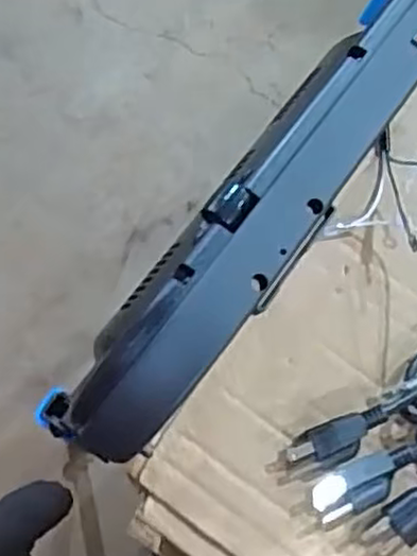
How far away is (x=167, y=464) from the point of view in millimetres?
457

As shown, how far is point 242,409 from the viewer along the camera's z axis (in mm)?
476

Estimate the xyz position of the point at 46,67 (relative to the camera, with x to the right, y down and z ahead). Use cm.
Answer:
(-34.8, -45.2, 155.0)

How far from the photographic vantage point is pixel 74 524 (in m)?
1.318

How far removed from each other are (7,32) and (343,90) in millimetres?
1410

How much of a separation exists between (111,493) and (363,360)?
923mm

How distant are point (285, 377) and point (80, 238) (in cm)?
103.8

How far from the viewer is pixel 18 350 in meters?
1.413

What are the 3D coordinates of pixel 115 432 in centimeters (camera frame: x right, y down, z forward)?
(-4.6, 7.6, 37.2)

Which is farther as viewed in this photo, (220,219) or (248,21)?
(248,21)

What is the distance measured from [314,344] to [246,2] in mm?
1310

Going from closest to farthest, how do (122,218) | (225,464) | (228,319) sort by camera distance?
(228,319)
(225,464)
(122,218)

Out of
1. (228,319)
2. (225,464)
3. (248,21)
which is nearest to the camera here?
(228,319)

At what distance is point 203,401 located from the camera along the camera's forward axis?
479 mm

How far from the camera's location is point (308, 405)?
0.481 meters

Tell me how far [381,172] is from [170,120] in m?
1.117

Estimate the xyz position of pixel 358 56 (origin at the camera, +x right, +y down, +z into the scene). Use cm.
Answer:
(8.2, -12.2, 39.7)

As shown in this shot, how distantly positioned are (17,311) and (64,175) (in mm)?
313

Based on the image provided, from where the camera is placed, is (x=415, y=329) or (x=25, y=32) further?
(x=25, y=32)

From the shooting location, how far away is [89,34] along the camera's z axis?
157.4 centimetres

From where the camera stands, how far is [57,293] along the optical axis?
1.438 metres

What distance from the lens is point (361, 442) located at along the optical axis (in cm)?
46.7

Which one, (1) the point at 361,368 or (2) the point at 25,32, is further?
(2) the point at 25,32
